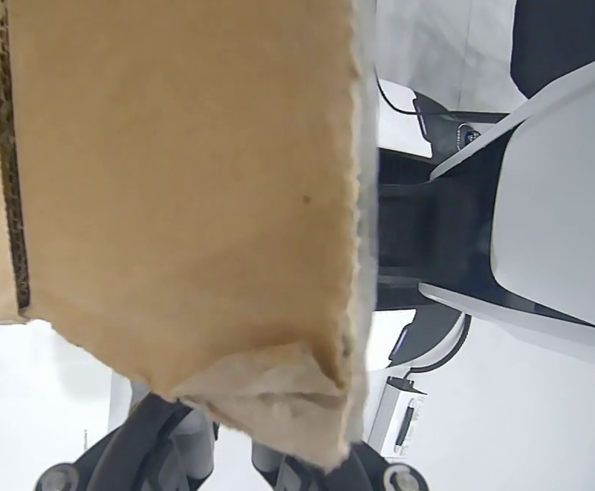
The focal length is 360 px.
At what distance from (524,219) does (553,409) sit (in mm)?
1923

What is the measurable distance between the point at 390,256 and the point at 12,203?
0.647 m

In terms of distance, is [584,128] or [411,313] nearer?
[584,128]

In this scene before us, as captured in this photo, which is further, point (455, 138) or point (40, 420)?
point (455, 138)

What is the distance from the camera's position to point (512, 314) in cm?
37.0

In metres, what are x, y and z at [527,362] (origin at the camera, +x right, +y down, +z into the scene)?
(0.998, 0.509, 1.621)

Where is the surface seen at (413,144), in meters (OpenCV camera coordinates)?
(0.221, -0.192, 0.770)

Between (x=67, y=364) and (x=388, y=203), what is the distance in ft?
1.951

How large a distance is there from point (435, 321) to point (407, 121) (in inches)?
16.73

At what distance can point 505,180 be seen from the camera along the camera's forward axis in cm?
34.0

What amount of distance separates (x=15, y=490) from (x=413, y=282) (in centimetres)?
70.1

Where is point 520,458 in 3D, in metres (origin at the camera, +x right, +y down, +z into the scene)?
(1.032, 0.969, 1.621)

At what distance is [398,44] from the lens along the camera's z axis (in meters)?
1.234

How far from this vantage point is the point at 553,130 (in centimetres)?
30.5

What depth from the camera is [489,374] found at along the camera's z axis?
4.910ft

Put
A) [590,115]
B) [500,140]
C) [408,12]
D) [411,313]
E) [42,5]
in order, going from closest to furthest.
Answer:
1. [42,5]
2. [590,115]
3. [500,140]
4. [411,313]
5. [408,12]

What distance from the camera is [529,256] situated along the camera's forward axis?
30.6 cm

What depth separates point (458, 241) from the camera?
2.072 feet

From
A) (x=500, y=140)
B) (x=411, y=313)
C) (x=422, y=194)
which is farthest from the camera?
(x=411, y=313)

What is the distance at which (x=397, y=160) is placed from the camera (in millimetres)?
738

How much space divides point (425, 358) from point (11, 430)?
4.197 ft

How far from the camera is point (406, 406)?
1.185m

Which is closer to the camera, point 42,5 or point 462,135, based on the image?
point 42,5
